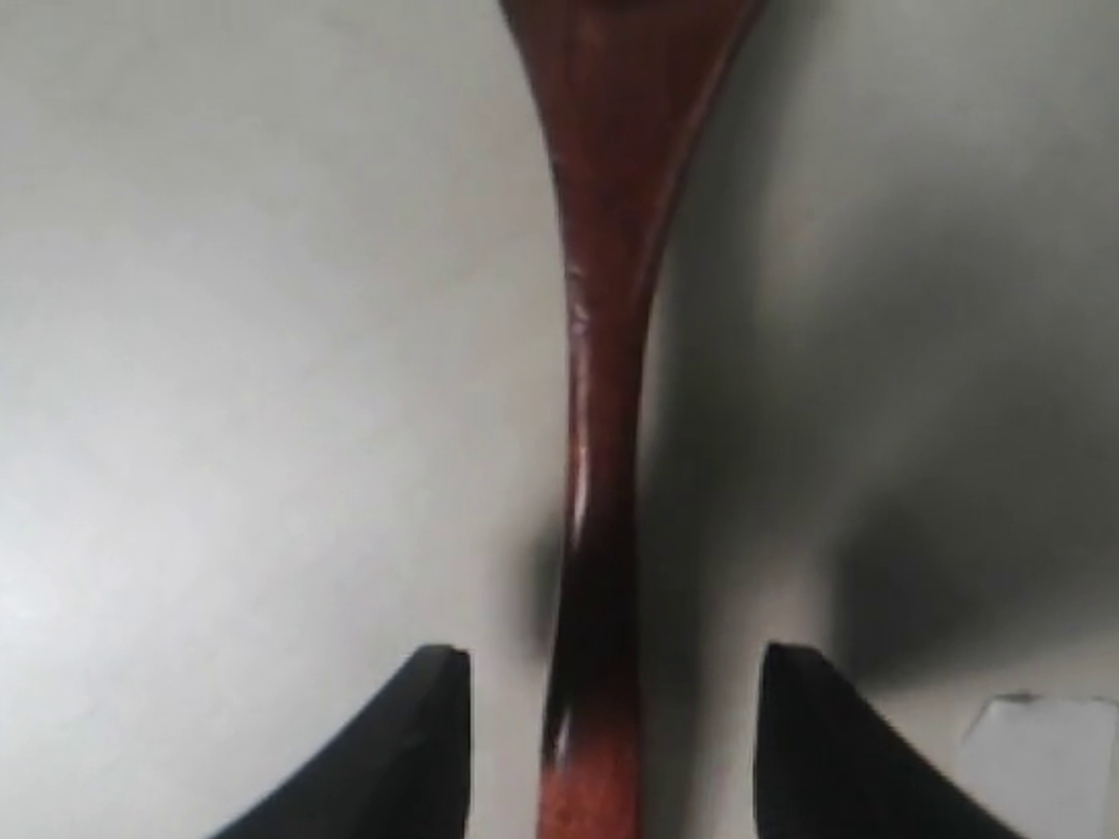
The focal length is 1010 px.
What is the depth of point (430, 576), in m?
0.13
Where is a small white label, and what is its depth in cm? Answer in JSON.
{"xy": [1040, 768], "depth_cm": 13.4}
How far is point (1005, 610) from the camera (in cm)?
12.6
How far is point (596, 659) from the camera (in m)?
0.12
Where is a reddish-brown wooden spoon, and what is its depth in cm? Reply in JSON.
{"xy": [596, 410], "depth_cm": 10.9}
